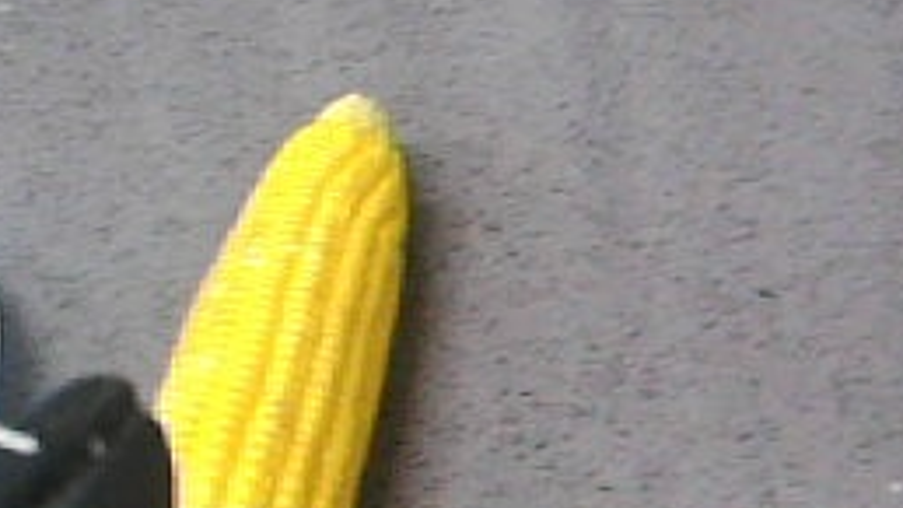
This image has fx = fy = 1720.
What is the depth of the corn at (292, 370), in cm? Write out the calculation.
Actual size ≈ 4.9 cm
Edges: (177, 345), (378, 390)
Apparent size = √((378 − 177)² + (390 − 345)²) = 206 px
Distance = focal length × actual size ÷ apparent size = 1720 × 4.9 ÷ 206 = 40.9 cm
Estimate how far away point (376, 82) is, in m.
0.58
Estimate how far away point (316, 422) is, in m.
0.39
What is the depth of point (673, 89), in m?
0.56
